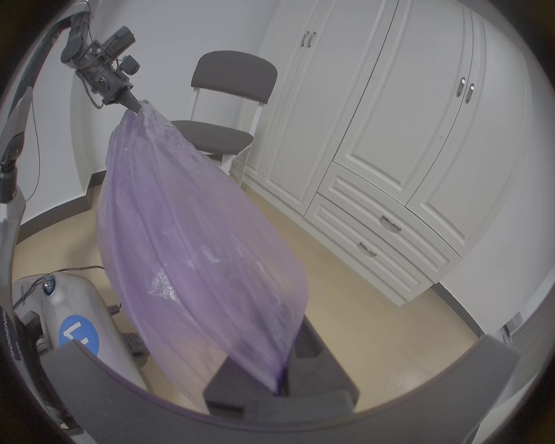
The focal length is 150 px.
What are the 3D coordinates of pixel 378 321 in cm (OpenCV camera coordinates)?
(49.0, 47.9, 56.2)

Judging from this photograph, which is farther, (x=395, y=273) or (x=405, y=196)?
(x=395, y=273)

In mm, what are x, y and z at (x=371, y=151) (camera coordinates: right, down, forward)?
(412, -309, 555)

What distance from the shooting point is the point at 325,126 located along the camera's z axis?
0.641 m

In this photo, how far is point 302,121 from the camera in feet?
2.313

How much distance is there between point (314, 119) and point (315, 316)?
90.3 cm

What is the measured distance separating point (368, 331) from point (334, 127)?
3.125ft

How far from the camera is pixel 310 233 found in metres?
0.922

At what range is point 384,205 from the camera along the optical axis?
0.584m

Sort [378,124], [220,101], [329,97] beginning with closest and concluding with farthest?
[378,124] → [329,97] → [220,101]

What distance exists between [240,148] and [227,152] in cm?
5.9

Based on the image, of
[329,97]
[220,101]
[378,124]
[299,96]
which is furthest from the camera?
[220,101]

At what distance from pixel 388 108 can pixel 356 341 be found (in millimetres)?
967

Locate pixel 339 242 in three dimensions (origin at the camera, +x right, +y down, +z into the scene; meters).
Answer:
(0.345, 0.115, 0.801)

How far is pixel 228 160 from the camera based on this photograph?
393mm

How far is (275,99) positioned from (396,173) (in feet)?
2.546

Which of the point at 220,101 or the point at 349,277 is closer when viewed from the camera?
the point at 349,277

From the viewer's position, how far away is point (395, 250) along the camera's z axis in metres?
0.601

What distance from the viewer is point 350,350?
433 millimetres

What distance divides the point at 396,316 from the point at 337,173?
83.9 cm

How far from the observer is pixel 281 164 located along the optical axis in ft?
2.902

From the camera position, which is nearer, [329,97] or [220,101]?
[329,97]

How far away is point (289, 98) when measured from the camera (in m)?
0.692
